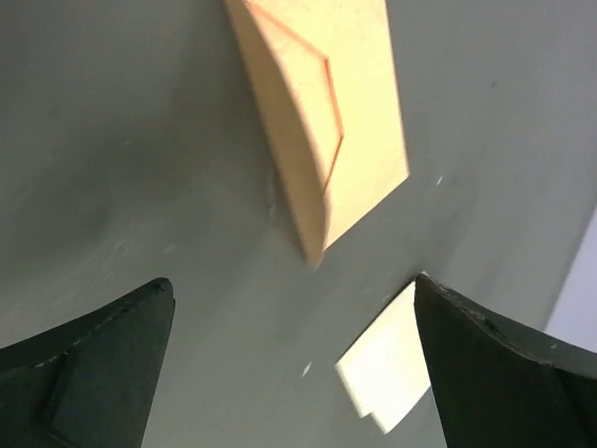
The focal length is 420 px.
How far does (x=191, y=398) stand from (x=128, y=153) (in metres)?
0.136

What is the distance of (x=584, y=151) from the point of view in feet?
2.128

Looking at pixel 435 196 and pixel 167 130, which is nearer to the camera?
pixel 167 130

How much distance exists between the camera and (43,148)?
149 millimetres

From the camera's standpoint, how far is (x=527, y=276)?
591 millimetres

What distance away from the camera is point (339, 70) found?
0.245m

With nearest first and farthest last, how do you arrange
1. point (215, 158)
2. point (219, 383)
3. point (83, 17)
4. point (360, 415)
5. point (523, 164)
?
point (83, 17), point (215, 158), point (219, 383), point (360, 415), point (523, 164)

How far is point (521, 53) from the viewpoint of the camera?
0.414m

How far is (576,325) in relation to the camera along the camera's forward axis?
71.5 cm

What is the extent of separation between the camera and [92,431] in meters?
0.089

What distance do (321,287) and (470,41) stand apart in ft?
0.776

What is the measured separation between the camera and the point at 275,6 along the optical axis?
0.206 metres

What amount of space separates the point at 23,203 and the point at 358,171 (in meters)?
0.193

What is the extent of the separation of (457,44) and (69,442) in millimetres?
354

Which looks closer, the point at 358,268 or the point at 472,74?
the point at 358,268

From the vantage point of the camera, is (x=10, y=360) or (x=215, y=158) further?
(x=215, y=158)

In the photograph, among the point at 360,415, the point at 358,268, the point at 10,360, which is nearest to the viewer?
the point at 10,360

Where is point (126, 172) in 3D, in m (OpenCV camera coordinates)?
(-0.072, -0.022, 0.173)

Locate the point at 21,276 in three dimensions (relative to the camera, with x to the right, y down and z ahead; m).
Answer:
(-0.105, 0.020, 0.154)

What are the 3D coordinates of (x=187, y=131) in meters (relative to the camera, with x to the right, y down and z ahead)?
(-0.050, -0.042, 0.188)

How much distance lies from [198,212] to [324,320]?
0.436 ft

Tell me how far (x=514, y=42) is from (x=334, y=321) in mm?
318

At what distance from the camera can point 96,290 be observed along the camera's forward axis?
0.572 ft
